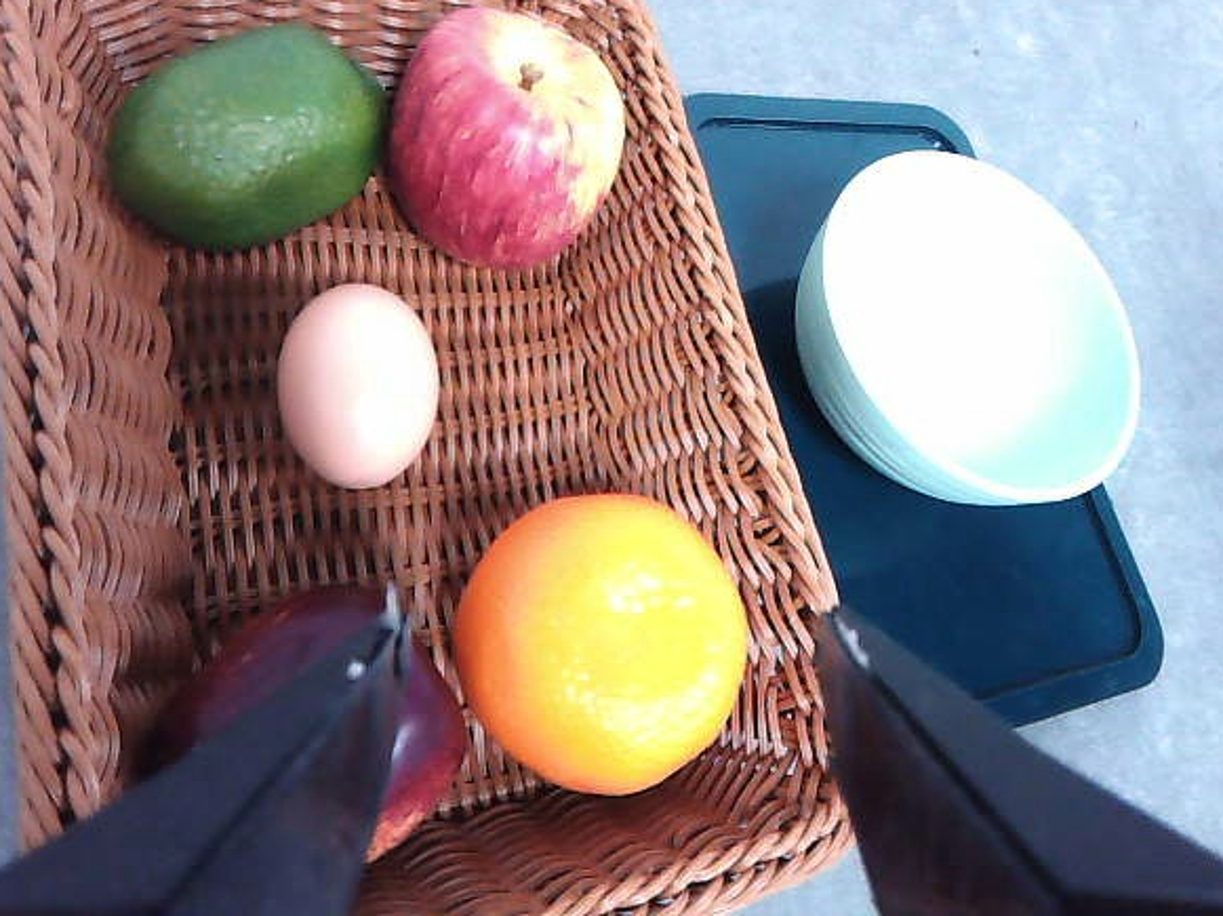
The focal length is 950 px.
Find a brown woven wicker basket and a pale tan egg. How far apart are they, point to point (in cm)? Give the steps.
Brown woven wicker basket: at (68, 434), depth ≈ 21.4 cm
Pale tan egg: at (358, 386), depth ≈ 25.7 cm
Gap across the image ≈ 5.4 cm
Depth gap = 25.7 - 21.4 = 4.3 cm
Straight-line distance = sqrt(gap across the image^2 + depth gap^2) = sqrt(5.4^2 + 4.3^2) = 6.9 cm
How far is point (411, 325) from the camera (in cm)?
27.5
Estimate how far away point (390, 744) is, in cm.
11.7
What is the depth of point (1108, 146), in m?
0.523
